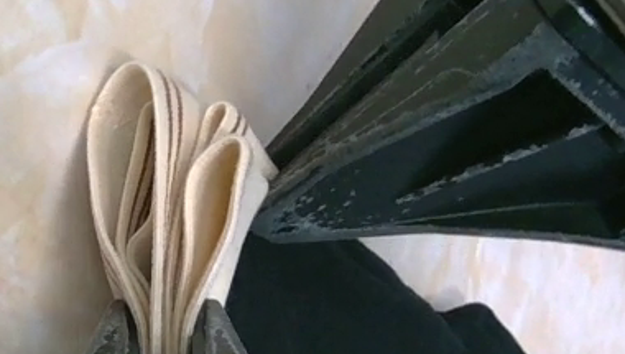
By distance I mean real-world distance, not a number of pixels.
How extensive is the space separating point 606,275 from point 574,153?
1.431ft

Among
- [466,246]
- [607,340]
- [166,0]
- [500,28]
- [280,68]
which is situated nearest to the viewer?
[500,28]

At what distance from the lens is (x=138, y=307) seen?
0.431 ft

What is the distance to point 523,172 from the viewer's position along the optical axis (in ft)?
0.532

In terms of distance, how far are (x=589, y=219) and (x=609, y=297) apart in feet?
1.460

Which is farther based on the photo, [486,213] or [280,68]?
[280,68]

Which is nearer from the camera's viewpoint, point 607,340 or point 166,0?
point 166,0

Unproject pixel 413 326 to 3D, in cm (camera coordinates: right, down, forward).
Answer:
(3.3, 5.1, 24.8)

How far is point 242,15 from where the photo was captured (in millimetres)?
188

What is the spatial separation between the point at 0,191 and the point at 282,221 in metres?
0.066

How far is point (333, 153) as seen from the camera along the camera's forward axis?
0.156 metres

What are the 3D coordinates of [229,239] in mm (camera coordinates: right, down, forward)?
(-17, 12, 141)

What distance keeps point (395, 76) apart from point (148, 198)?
0.057 m

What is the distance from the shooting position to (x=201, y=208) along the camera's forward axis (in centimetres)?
14.3

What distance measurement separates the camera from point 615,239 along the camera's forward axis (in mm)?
168

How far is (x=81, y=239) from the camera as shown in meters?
0.148

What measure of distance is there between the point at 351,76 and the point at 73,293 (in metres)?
0.079

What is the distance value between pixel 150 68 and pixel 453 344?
16.5cm

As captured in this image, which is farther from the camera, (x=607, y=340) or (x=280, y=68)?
(x=607, y=340)

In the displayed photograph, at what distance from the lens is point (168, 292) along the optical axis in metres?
0.132

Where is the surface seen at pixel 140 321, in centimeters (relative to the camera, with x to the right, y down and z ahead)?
(-3.2, 2.7, 12.9)

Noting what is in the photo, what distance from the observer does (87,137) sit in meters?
0.146

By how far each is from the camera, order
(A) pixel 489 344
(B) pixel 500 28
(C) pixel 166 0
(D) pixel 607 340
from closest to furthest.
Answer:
1. (B) pixel 500 28
2. (C) pixel 166 0
3. (A) pixel 489 344
4. (D) pixel 607 340
